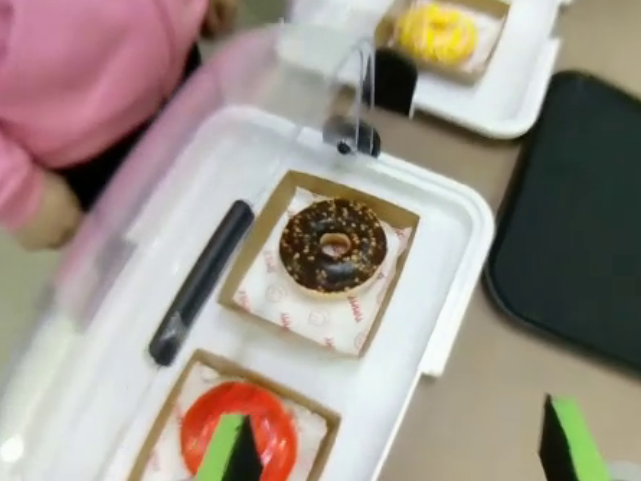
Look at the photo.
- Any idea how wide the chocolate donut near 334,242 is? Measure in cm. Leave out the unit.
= 9.2
